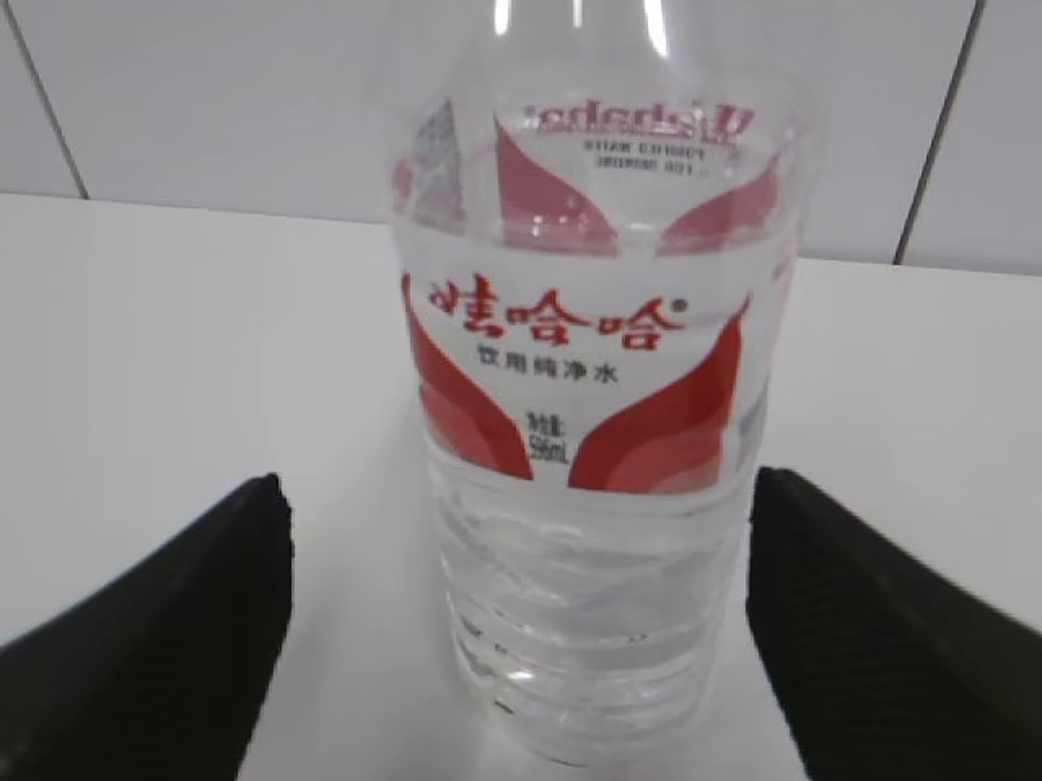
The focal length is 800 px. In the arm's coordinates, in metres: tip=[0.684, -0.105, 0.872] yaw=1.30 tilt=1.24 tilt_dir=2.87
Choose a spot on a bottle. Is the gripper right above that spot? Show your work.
Bottle: at (593, 488)
Where the gripper would land: (512, 773)
Error right in the picture ≈ 0.013 m
Error up in the picture ≈ 0.010 m
Picture right, in the arm's axes = (cos(yaw), sin(yaw)) = (cos(1.30), sin(1.30)) = (0.267, 0.964)
Picture up, in the arm's axes = (-sin(yaw), cos(yaw)) = (-0.964, 0.267)
Move = error right × picture right + error up × picture up = 0.013 × (0.267, 0.964) + 0.010 × (-0.964, 0.267) = (-0.006, 0.015) m
Goal = tip + move = (0.684, -0.105) + (-0.006, 0.015) = (0.678, -0.090) m
Distance to move = √((-0.006)² + 0.015²) = 0.016 m
Lined up (within 0.02 m)? 0.016 < 0.02, so yes
